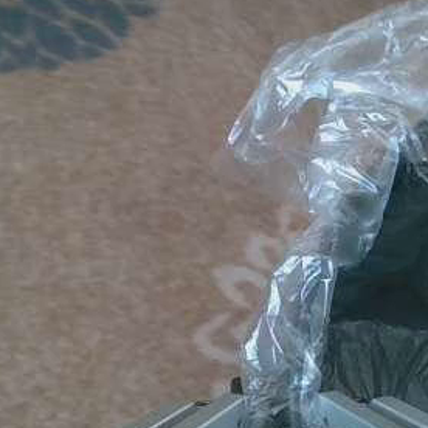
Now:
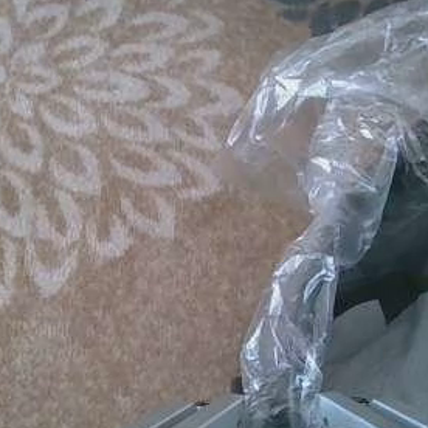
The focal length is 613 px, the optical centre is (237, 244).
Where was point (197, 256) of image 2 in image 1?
out of view
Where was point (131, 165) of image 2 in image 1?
out of view
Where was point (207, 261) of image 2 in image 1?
out of view
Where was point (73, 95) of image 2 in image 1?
out of view
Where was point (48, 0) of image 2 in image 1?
out of view
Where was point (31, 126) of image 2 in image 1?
out of view
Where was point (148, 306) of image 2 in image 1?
out of view
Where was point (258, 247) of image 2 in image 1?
out of view
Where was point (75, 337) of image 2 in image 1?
out of view
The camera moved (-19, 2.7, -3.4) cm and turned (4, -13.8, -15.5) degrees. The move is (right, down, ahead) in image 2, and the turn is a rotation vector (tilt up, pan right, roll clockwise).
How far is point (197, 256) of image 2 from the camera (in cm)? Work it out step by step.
Same point in image 1: out of view, so can't triangulate
Depth by eye ≈ 49.0 cm
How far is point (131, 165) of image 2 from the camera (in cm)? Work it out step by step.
Same point in image 1: out of view, so can't triangulate
Depth by eye ≈ 51.8 cm
